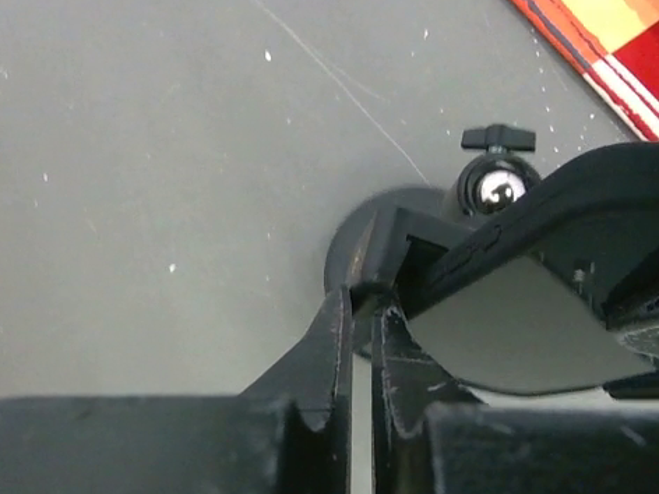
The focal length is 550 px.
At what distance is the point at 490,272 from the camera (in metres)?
0.103

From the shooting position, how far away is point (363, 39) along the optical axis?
38.2 cm

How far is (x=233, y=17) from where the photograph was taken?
0.388 metres

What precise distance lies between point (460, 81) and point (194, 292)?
228mm

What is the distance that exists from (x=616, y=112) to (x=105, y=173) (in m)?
0.346

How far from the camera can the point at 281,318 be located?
0.340 metres

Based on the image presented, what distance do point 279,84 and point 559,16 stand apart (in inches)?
7.91

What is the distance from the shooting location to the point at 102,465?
33mm

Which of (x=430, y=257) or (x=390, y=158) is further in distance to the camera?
(x=390, y=158)

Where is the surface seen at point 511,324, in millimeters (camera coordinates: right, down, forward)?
(43, 18, 127)

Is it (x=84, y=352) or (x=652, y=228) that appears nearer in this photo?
(x=652, y=228)

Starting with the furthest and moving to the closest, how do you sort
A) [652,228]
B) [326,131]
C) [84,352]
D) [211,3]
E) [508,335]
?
[211,3] → [326,131] → [84,352] → [508,335] → [652,228]

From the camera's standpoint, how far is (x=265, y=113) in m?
0.371

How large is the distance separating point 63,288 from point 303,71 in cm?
21.1

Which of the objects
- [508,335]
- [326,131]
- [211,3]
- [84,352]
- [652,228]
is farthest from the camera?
[211,3]

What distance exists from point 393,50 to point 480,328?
29.4cm

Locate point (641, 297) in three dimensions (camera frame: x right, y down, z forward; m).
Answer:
(0.059, 0.010, 0.100)

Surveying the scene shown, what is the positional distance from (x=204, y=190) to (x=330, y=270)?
0.098 metres

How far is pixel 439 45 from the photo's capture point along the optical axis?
0.380 m

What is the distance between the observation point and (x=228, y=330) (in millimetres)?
339

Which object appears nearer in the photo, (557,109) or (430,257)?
(430,257)

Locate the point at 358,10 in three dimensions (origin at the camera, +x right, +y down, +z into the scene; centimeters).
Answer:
(2.1, -17.1, 38.8)

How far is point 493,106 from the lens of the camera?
0.369 m
